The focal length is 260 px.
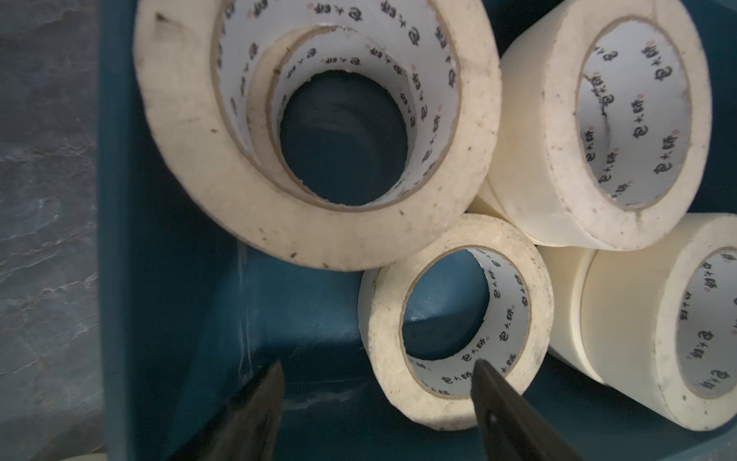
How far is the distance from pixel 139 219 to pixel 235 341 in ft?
0.29

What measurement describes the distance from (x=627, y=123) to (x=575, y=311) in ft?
0.36

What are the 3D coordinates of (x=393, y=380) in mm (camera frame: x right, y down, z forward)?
(10, 75, 135)

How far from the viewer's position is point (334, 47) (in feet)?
0.41

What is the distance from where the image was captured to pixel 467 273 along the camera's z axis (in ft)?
0.60

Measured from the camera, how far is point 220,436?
0.06m

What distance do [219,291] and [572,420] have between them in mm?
222

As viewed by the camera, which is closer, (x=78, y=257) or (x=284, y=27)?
(x=284, y=27)

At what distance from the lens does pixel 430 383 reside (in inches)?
5.78

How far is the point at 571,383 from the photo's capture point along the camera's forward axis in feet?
0.62

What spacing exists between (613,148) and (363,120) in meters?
0.16

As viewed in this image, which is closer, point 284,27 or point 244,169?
point 244,169

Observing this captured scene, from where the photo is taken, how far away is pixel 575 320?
0.533 feet

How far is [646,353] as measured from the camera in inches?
5.27

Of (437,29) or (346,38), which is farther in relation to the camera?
(346,38)

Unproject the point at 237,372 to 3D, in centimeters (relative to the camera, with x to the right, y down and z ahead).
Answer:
(-7.5, 7.4, 14.0)

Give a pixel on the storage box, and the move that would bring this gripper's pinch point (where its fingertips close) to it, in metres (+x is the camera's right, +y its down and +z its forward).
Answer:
(167,280), offset (-0.072, -0.033, -0.007)

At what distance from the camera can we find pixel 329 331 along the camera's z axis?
0.16 m
